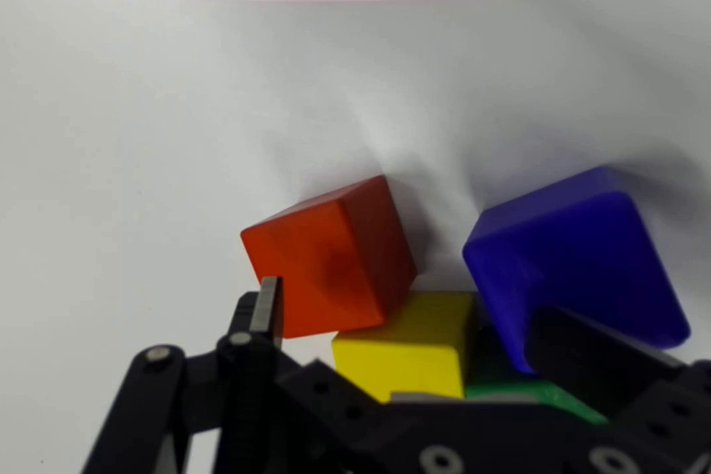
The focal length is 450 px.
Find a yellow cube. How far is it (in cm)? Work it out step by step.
Location: (403, 356)
Opposite edges: (333, 350), (470, 343)
Size in pixels = sqrt((470 - 333)^2 + (350 - 343)^2) = 137 px
Actual size: about 5.3 cm
Depth = focal length * actual size / size in pixels = 450 * 5.3 / 137 = 17.4 cm
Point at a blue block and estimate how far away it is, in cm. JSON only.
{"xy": [557, 249], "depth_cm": 13.6}
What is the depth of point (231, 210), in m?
0.249
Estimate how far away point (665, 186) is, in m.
0.160
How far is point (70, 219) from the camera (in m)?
0.314
